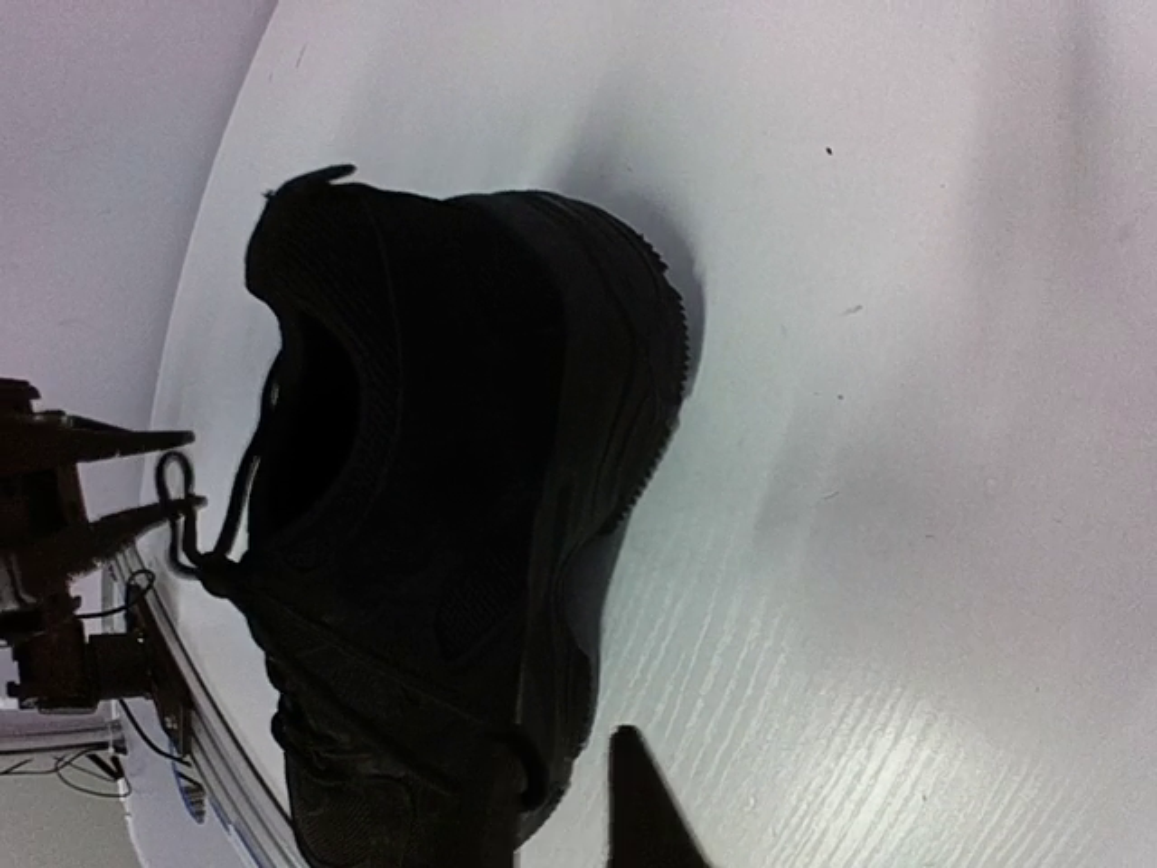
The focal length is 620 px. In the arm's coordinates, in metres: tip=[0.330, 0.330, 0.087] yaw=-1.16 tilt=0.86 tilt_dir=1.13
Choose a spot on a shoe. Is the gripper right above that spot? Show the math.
Shoe: pixel (472, 398)
Going straight down, the gripper lands at: (765, 651)
Offset right in the image ≈ -0.039 m
Offset up in the image ≈ 0.065 m
Image right, in the arm's axes = (cos(yaw), sin(yaw)) = (cos(-1.16), sin(-1.16)) = (0.399, -0.917)
Image up, in the arm's axes = (-sin(yaw), cos(yaw)) = (0.917, 0.399)
Move = offset right × image right + offset up × image up = -0.039 × (0.399, -0.917) + 0.065 × (0.917, 0.399) = (0.044, 0.062) m
Goal = tip + move = (0.330, 0.330) + (0.044, 0.062) = (0.374, 0.392) m
Length of the move = √(0.044² + 0.062²) = 0.076 m
Lined up (within 0.02 m)? 0.076 ≥ 0.02, so no
